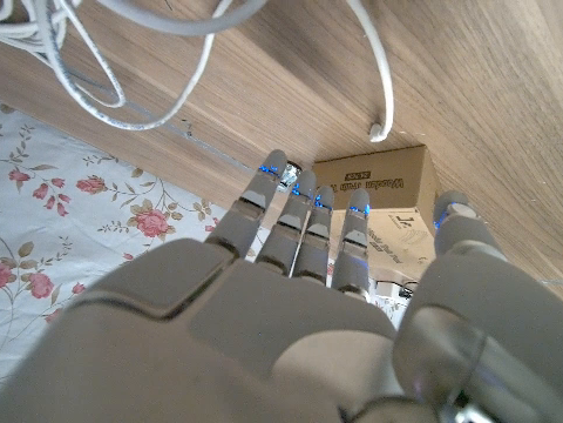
depth reading for the point at (18, 244): 53.9 cm
the point at (379, 205) range from camera: 24.4 cm
closest between the point at (373, 216) and the point at (224, 113): The point at (373, 216)
distance the point at (18, 244) to the point at (224, 113): 47.8 cm
further back: the point at (458, 169) or the point at (387, 74): The point at (458, 169)
the point at (384, 56) camera depth: 17.1 cm
3D dist the point at (387, 74) to the point at (379, 205): 10.8 cm
